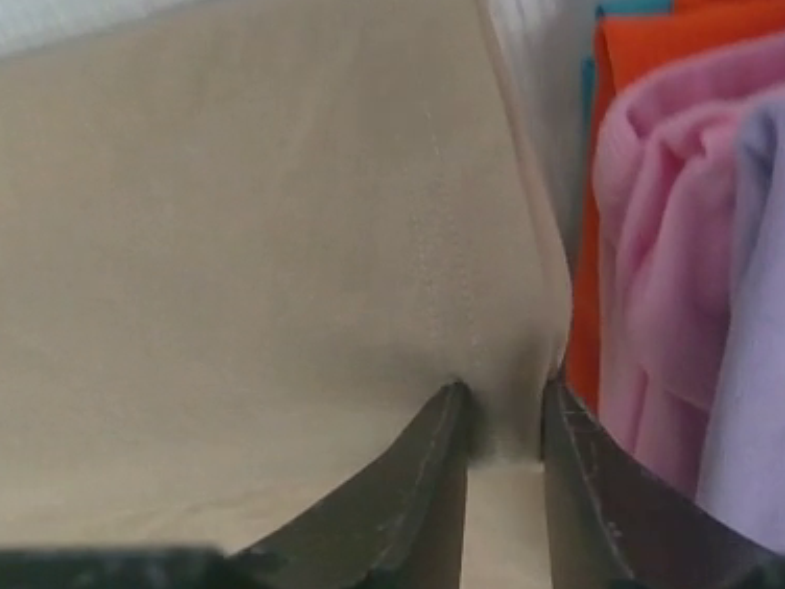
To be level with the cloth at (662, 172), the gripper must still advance 1.0 inches.
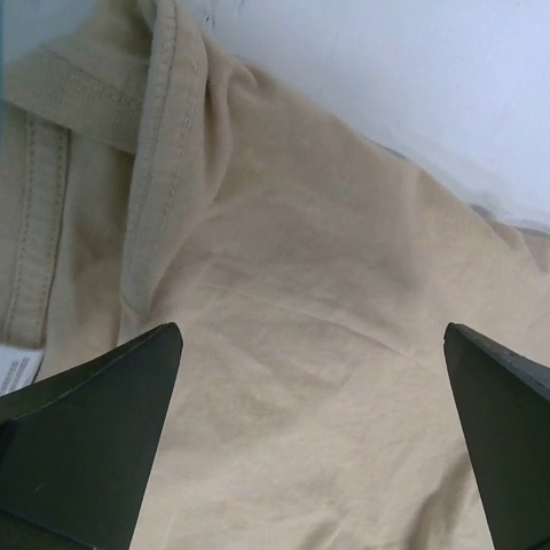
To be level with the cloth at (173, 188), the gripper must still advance 0.9 inches.
